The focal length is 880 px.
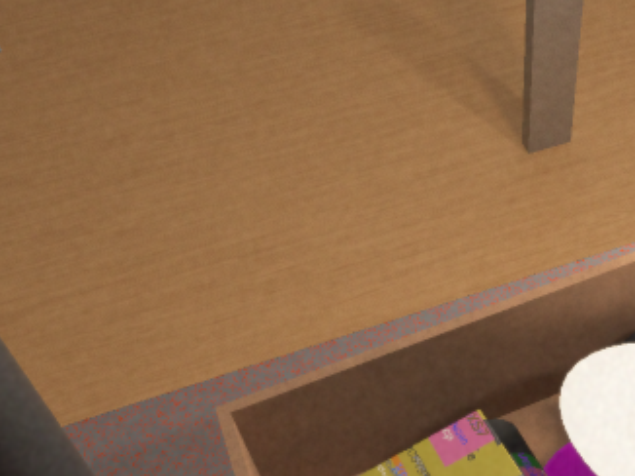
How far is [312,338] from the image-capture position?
201.4cm

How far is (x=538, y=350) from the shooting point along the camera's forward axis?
73.3cm

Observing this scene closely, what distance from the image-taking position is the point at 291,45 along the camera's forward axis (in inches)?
107.40

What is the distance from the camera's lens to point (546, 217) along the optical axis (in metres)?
2.135

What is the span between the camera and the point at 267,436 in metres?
0.693

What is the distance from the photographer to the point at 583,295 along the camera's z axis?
69.4cm
